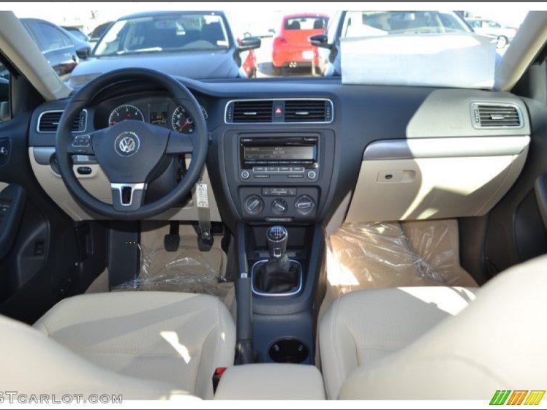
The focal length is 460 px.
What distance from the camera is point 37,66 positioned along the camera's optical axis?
2096mm

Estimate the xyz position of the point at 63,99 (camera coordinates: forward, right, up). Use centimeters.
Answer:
(229, -105, 53)

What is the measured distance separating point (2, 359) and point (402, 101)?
75.4 inches

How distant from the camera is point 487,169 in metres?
2.21

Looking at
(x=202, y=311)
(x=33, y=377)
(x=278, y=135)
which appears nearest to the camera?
(x=33, y=377)

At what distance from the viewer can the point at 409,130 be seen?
2.12m

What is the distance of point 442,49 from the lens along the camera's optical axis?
2217 millimetres

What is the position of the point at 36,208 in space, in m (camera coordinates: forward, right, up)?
(2.30, -1.19, -0.02)

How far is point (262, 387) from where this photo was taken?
3.40 ft

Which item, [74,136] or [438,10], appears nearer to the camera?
[74,136]

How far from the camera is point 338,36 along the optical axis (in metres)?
3.72

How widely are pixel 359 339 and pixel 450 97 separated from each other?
1281 mm

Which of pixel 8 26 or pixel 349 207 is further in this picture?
pixel 349 207

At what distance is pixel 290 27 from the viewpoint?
7335mm

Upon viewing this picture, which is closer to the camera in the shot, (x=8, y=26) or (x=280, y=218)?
(x=8, y=26)

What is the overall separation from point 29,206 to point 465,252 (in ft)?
7.98

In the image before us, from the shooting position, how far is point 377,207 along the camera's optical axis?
242cm

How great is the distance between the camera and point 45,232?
2.32 metres

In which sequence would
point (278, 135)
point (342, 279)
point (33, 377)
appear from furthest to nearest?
1. point (342, 279)
2. point (278, 135)
3. point (33, 377)

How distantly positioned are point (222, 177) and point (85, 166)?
0.63m

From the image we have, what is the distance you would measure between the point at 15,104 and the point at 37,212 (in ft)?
1.75

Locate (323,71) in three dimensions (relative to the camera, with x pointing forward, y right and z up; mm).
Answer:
(4330, 474, 1267)

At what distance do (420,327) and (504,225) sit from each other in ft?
3.81
